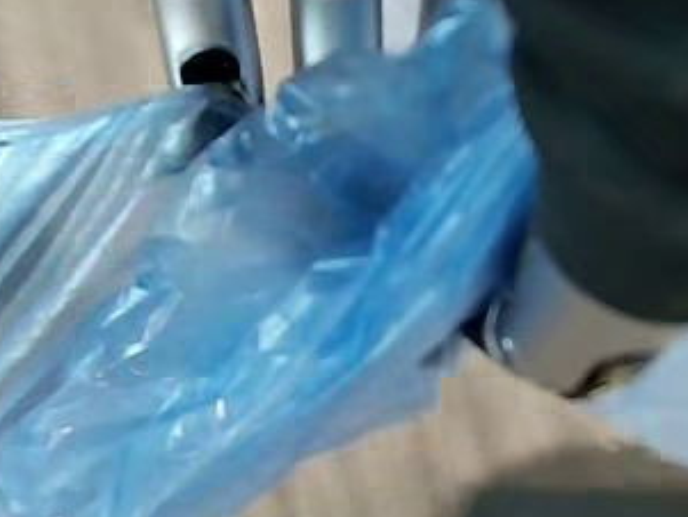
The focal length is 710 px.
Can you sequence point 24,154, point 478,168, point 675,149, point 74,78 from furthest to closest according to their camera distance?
point 74,78 > point 24,154 > point 478,168 > point 675,149

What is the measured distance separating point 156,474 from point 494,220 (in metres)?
0.06

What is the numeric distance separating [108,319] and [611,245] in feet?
0.22

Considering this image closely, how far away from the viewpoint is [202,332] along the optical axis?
103 mm

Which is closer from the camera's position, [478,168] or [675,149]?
[675,149]

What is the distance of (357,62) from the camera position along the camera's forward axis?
11.9 cm

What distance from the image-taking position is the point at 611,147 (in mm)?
63

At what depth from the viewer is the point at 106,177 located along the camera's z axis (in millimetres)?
139

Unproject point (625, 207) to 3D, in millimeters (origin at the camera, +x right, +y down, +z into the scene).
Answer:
(28, -5, 67)

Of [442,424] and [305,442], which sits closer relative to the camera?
[305,442]

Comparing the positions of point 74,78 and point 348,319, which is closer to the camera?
point 348,319

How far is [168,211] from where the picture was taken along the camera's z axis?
0.13 m

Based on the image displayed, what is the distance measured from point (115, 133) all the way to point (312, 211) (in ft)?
0.15

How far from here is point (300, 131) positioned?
0.387 ft

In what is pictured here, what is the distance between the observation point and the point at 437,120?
0.11 m

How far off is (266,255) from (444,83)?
0.04 m

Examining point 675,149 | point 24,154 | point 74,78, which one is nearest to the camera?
point 675,149

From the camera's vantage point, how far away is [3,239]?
120 millimetres

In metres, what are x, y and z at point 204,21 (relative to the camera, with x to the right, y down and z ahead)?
(-0.025, -0.044, 0.136)

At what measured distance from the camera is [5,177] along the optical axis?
146mm

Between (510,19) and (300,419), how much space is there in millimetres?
65

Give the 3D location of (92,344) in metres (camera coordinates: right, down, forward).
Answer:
(-0.034, 0.012, 0.105)
